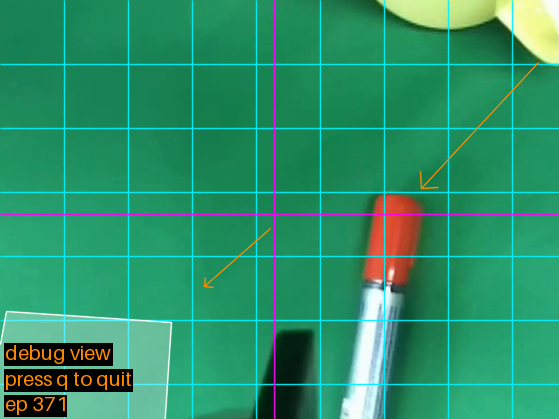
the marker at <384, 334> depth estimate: 32 cm
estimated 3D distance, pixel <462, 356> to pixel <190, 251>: 12 cm
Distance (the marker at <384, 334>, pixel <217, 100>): 12 cm
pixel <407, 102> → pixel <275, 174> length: 6 cm
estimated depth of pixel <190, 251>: 35 cm
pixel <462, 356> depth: 33 cm
